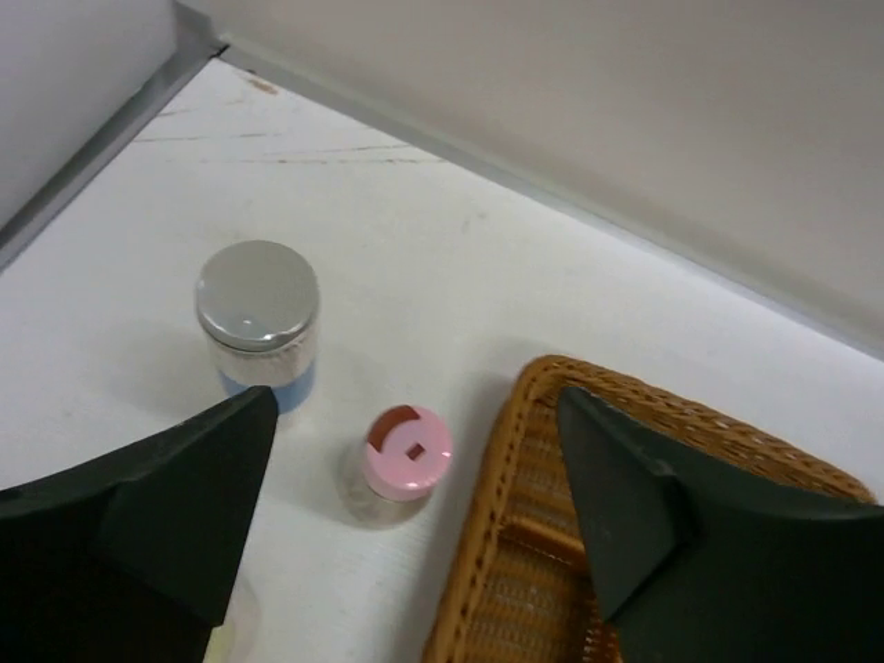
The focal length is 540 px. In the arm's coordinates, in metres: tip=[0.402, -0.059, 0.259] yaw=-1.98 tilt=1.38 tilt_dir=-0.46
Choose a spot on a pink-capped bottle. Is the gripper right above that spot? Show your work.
Pink-capped bottle: at (394, 468)
Spot straight below the gripper: (334, 533)
Gap right in the image: about 0.020 m
Gap up in the image: about 0.017 m
Image right, in the arm's axes = (cos(yaw), sin(yaw)) = (cos(-1.98), sin(-1.98)) = (-0.398, -0.917)
Image up, in the arm's axes = (-sin(yaw), cos(yaw)) = (0.917, -0.398)
Move = gap right * image right + gap up * image up = 0.020 * (-0.398, -0.917) + 0.017 * (0.917, -0.398) = (0.008, -0.025) m
New position = tip + move = (0.402, -0.059) + (0.008, -0.025) = (0.410, -0.084) m
Length of the move = sqrt(0.008^2 + (-0.025)^2) = 0.026 m
Lined up (within 0.02 m)? 0.026 >= 0.02, so no
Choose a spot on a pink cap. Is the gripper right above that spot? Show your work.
Pink cap: at (409, 441)
Spot straight below the gripper: (334, 533)
Gap right in the image: about 0.028 m
Gap up in the image: about 0.032 m
Image right, in the arm's axes = (cos(yaw), sin(yaw)) = (cos(-1.98), sin(-1.98)) = (-0.398, -0.917)
Image up, in the arm's axes = (-sin(yaw), cos(yaw)) = (0.917, -0.398)
Move = gap right * image right + gap up * image up = 0.028 * (-0.398, -0.917) + 0.032 * (0.917, -0.398) = (0.018, -0.038) m
New position = tip + move = (0.402, -0.059) + (0.018, -0.038) = (0.420, -0.097) m
Length of the move = sqrt(0.018^2 + (-0.038)^2) = 0.042 m
Lined up (within 0.02 m)? 0.042 >= 0.02, so no
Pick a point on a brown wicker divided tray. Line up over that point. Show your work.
Brown wicker divided tray: at (517, 604)
Spot straight below the gripper: (334, 533)
Gap right in the image: about 0.123 m
Gap up in the image: about -0.044 m
Image right, in the arm's axes = (cos(yaw), sin(yaw)) = (cos(-1.98), sin(-1.98)) = (-0.398, -0.917)
Image up, in the arm's axes = (-sin(yaw), cos(yaw)) = (0.917, -0.398)
Move = gap right * image right + gap up * image up = 0.123 * (-0.398, -0.917) + (-0.044) * (0.917, -0.398) = (-0.089, -0.095) m
New position = tip + move = (0.402, -0.059) + (-0.089, -0.095) = (0.313, -0.154) m
Length of the move = sqrt((-0.089)^2 + (-0.095)^2) = 0.130 m
Lined up before the move (within 0.02 m)? 0.130 >= 0.02, so no
